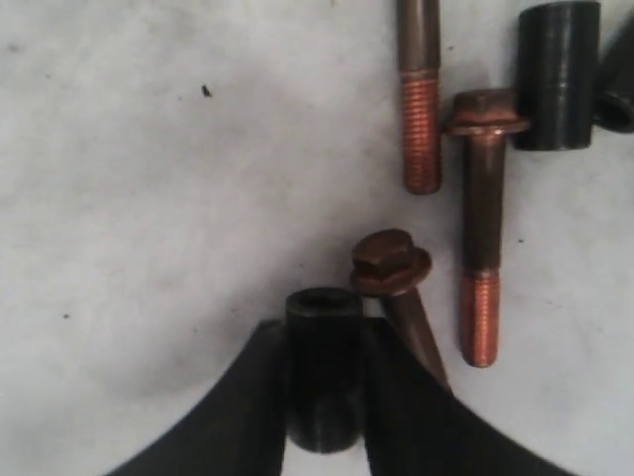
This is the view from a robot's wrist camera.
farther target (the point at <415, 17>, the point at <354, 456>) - The point at <354, 456>
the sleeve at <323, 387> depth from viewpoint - 0.102m
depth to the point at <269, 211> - 0.116m
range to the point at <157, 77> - 0.104m
